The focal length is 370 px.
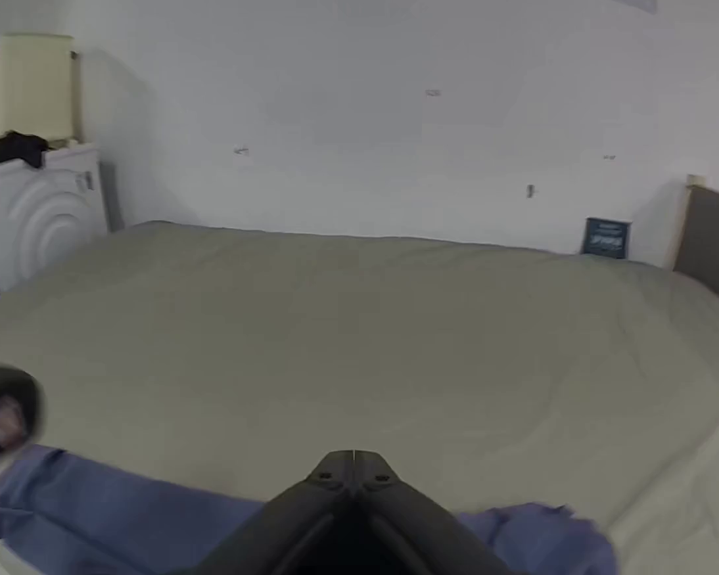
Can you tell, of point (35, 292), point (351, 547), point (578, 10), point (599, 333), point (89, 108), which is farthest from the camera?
point (89, 108)

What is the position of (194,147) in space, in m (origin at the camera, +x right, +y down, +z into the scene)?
(-0.605, -0.517, 1.230)

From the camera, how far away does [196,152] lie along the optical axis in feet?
4.057

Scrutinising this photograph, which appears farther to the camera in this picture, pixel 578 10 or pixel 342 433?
pixel 578 10

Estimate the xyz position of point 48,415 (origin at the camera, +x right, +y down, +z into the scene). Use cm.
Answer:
(-44.0, 17.9, 38.7)

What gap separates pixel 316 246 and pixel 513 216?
0.652 m

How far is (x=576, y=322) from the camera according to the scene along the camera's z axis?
2.169ft

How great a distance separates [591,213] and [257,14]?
131.8cm

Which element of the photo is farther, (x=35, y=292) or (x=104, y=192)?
(x=104, y=192)

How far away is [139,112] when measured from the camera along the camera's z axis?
120.2 cm

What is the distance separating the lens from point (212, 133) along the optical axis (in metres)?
1.200

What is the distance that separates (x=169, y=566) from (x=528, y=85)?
4.402 feet

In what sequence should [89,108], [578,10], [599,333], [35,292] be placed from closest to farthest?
[599,333] → [35,292] → [578,10] → [89,108]

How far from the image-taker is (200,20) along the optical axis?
3.380ft

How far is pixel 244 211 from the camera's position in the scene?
1299 mm

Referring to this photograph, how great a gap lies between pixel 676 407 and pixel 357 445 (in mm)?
492

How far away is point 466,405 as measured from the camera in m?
0.468

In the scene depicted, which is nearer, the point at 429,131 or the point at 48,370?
the point at 48,370

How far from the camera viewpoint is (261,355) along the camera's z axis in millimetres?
560

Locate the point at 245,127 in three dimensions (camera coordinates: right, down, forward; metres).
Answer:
(-0.393, -0.552, 1.179)

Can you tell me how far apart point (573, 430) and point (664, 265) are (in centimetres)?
112.8

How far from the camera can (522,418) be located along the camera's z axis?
439 mm

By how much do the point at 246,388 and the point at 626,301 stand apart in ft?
2.775
